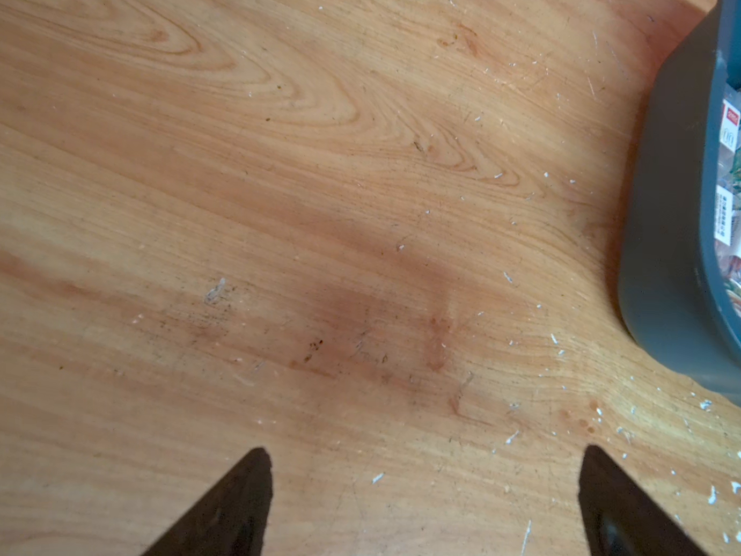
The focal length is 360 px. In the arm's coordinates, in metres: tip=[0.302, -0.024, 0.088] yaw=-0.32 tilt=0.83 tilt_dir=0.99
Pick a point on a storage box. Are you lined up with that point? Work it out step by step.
Storage box: pixel (672, 230)
Spot straight below the gripper: (382, 435)
Gap right in the picture ≈ 0.121 m
Gap up in the picture ≈ 0.082 m
Picture right, in the arm's axes = (cos(yaw), sin(yaw)) = (cos(-0.32), sin(-0.32)) = (0.949, -0.315)
Picture up, in the arm's axes = (-sin(yaw), cos(yaw)) = (0.315, 0.949)
Move = gap right * picture right + gap up * picture up = 0.121 * (0.949, -0.315) + 0.082 * (0.315, 0.949) = (0.141, 0.040) m
Goal = tip + move = (0.302, -0.024) + (0.141, 0.040) = (0.443, 0.016) m
Distance to move = sqrt(0.141^2 + 0.040^2) = 0.147 m
Lined up (within 0.02 m)? 0.147 >= 0.02, so no
